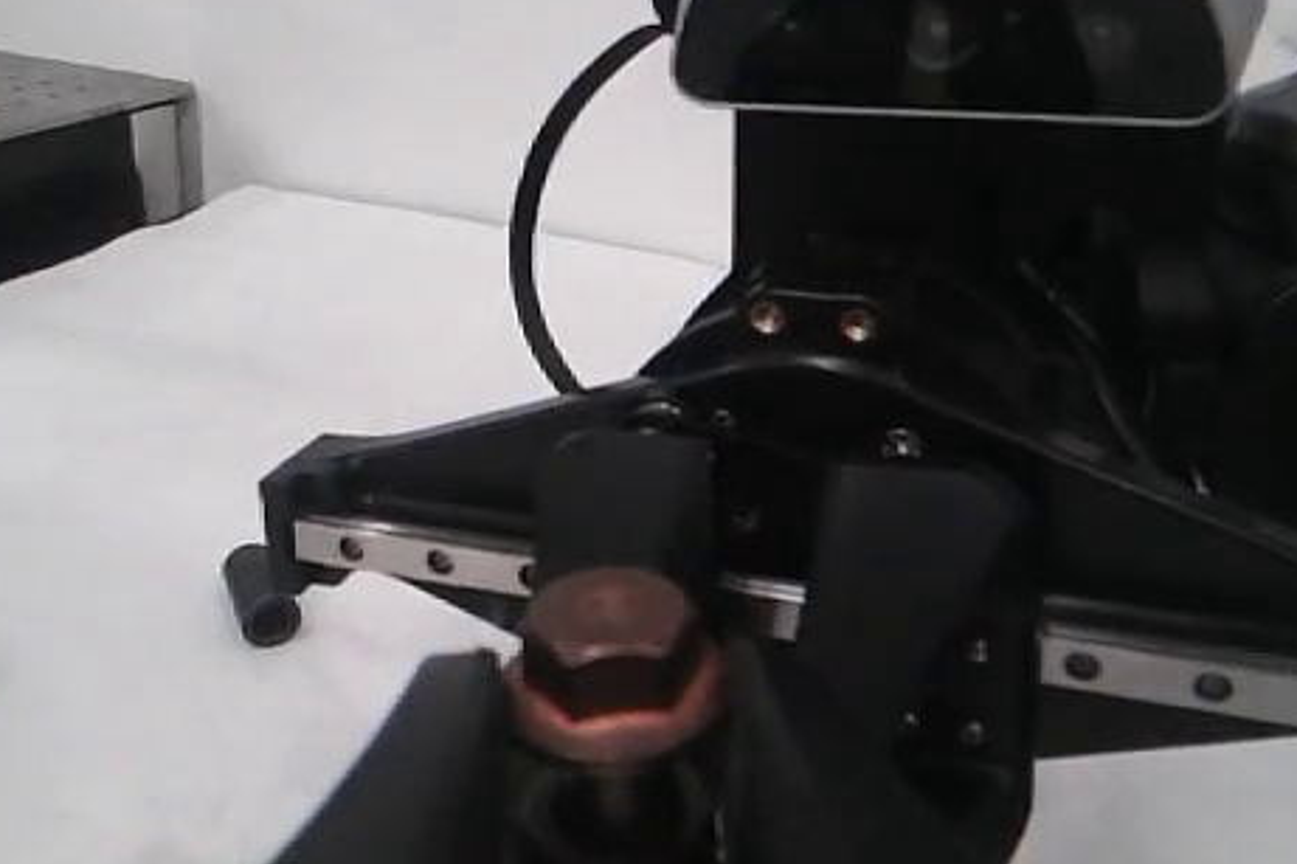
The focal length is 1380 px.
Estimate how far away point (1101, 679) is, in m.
0.167
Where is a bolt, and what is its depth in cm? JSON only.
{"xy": [609, 634], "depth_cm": 11.1}
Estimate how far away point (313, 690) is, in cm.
39.2
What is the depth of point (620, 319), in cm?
68.7
